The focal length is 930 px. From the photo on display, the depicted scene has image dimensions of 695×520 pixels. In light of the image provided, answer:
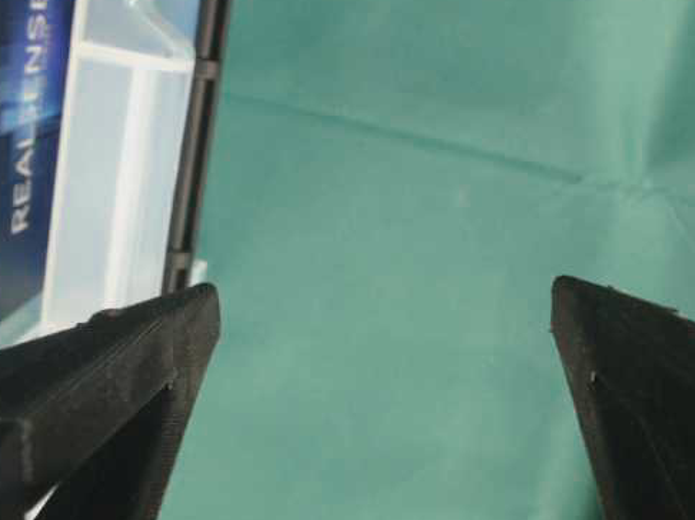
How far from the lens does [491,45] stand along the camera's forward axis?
369 millimetres

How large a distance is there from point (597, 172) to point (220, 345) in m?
0.177

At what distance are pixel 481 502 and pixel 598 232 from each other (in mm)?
134

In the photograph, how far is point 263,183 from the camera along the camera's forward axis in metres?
0.390

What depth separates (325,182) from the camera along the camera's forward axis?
1.272 feet

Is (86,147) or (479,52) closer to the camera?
(86,147)

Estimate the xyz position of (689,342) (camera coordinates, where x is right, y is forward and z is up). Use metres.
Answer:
(0.042, 0.111, -0.010)

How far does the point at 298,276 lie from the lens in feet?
1.309

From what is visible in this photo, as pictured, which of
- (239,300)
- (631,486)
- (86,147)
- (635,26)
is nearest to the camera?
(631,486)

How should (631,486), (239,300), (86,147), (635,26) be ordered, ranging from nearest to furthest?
(631,486) < (86,147) < (635,26) < (239,300)

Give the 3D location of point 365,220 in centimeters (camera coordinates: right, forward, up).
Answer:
(0.8, 39.1, 1.7)

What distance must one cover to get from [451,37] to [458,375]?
14.4cm

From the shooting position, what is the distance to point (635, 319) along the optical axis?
0.121 meters

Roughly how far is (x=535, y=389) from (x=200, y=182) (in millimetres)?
189

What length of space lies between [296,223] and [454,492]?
0.465 feet

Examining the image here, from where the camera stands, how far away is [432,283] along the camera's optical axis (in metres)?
0.396

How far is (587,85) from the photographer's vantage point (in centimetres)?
37.0

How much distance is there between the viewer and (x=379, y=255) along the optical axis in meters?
0.394

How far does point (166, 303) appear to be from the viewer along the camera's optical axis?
0.458ft

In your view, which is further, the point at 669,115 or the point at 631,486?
the point at 669,115

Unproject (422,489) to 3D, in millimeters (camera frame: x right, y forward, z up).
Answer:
(34, 420, -104)

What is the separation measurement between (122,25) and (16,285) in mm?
137

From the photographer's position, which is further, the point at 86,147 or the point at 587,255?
the point at 587,255
